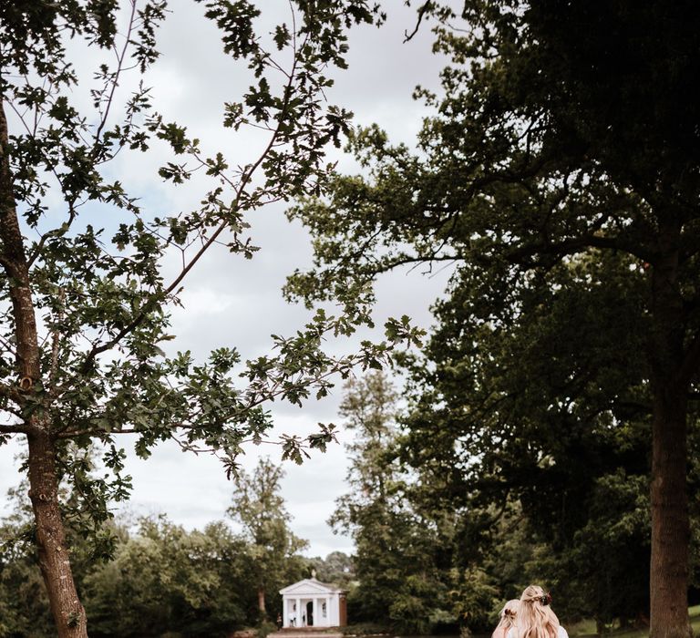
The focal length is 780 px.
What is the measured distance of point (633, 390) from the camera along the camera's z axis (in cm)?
1712

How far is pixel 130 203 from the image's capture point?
668cm

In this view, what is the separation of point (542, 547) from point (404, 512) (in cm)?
1343

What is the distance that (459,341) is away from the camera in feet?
53.6

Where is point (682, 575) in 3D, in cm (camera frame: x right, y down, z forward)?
(575, 444, 1346)

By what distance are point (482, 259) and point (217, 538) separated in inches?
1523

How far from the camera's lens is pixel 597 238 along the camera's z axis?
1507 cm

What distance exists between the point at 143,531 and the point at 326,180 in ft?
147

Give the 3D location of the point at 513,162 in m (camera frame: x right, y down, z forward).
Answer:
(3.04, -2.91, 14.48)

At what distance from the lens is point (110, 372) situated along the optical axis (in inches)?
229

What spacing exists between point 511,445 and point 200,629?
34.5 metres

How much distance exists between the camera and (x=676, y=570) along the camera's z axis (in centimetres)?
1343

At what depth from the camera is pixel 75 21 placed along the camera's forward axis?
6395 mm

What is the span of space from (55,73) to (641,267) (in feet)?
47.1

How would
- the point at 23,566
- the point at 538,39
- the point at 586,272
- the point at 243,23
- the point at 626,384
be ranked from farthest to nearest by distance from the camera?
the point at 23,566
the point at 586,272
the point at 626,384
the point at 538,39
the point at 243,23

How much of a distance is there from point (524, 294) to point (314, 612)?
48.1 meters

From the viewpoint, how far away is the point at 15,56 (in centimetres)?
682

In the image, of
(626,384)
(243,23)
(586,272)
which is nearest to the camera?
(243,23)

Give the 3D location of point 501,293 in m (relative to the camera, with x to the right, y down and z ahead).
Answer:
(2.99, -0.49, 15.32)

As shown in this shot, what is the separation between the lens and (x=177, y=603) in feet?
159

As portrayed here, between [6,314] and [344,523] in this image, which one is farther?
[344,523]

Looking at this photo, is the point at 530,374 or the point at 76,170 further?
the point at 530,374
